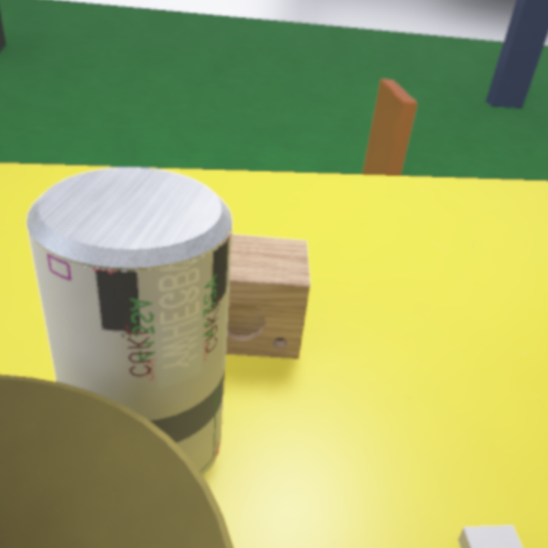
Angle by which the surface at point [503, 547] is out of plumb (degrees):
90
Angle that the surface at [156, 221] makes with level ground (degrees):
0
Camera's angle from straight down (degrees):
57
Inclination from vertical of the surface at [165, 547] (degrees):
30
